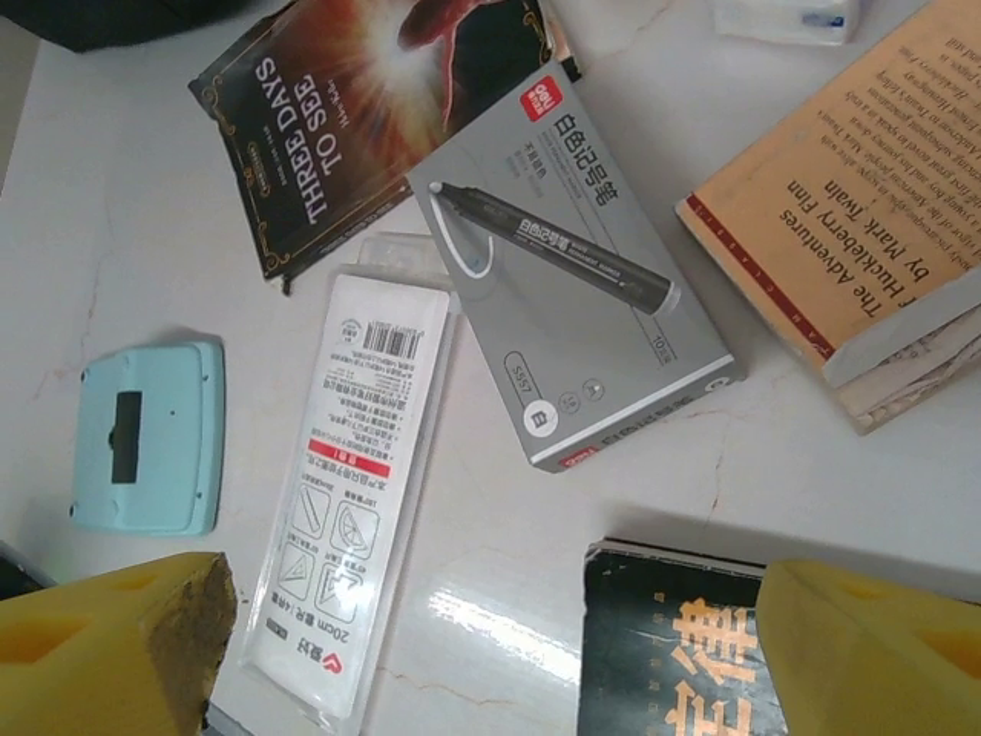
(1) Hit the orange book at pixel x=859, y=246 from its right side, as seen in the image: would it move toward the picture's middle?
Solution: yes
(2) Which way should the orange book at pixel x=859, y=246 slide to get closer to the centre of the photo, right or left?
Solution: left
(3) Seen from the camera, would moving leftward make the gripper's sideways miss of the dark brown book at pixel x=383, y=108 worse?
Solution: no
